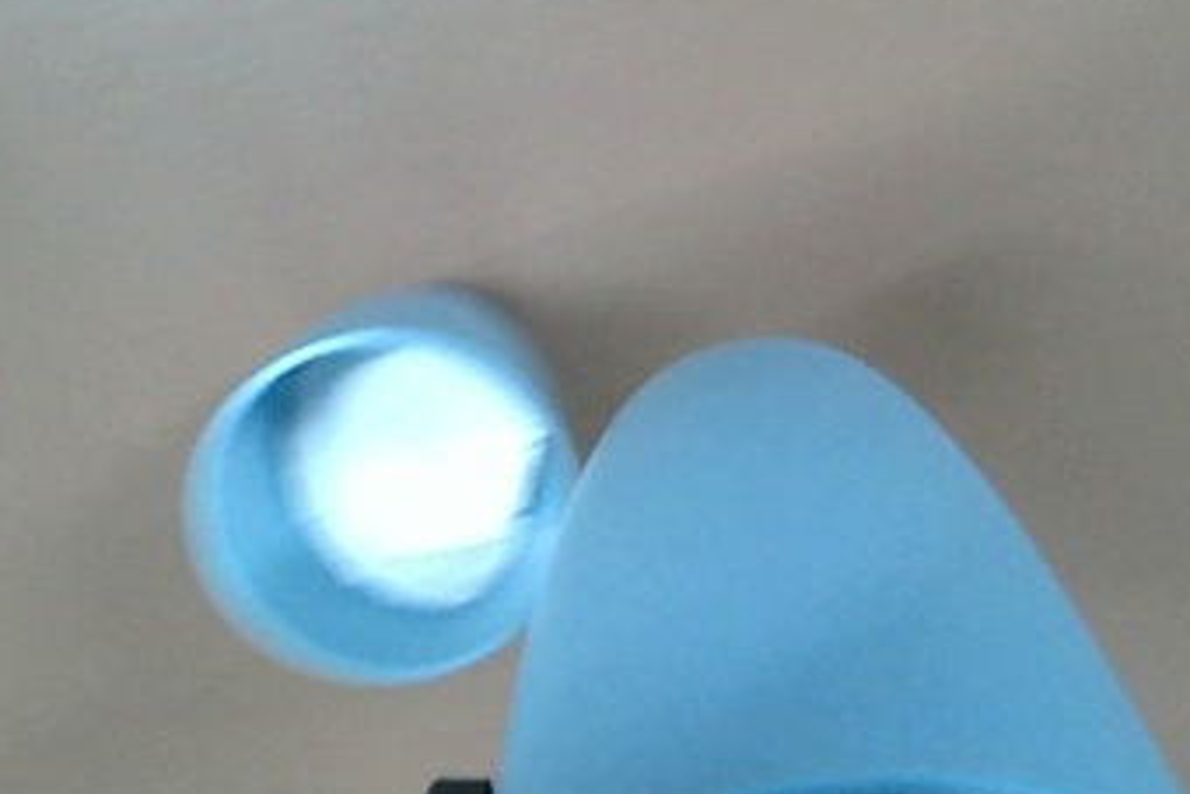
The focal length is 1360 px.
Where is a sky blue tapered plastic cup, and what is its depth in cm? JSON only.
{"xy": [824, 725], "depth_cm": 11.9}
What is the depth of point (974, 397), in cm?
39.6
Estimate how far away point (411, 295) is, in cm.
36.6
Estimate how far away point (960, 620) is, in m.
0.13
